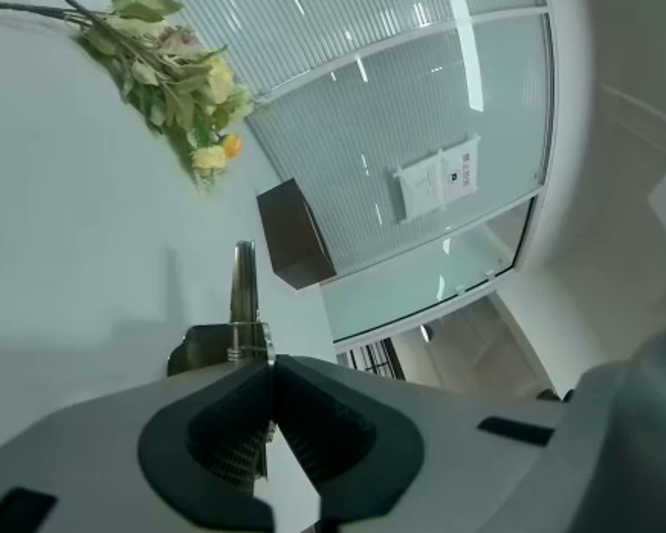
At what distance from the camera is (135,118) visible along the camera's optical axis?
151 millimetres

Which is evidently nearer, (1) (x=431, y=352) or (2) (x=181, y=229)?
(2) (x=181, y=229)

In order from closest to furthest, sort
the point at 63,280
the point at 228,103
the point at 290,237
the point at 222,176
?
the point at 63,280, the point at 228,103, the point at 222,176, the point at 290,237

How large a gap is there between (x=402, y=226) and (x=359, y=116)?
670 millimetres

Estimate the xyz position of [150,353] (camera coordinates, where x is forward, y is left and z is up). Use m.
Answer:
(0.114, 0.112, -0.060)

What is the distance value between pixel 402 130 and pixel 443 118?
21.6cm

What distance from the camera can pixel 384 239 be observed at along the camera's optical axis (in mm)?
1365

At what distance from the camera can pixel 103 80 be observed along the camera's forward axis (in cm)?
10.8

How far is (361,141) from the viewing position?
36.13 inches

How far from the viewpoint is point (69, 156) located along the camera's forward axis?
0.08 m

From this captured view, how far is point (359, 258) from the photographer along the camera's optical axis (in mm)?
1438

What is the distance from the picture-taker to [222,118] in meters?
0.22

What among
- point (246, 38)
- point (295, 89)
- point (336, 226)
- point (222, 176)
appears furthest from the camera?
point (336, 226)

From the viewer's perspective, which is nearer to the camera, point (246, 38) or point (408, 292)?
point (246, 38)

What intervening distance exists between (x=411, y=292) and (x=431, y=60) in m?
1.58

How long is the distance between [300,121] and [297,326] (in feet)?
2.51

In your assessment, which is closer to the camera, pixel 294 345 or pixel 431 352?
pixel 294 345

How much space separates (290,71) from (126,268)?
34.18 inches

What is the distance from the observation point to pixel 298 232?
1.404 ft

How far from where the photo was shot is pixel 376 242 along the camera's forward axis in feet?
4.48

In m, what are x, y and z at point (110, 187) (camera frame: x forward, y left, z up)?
(0.112, 0.159, 0.058)

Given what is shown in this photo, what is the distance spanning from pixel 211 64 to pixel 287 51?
0.68 meters

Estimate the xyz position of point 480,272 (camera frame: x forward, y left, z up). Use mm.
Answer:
(2037, -1334, -69)
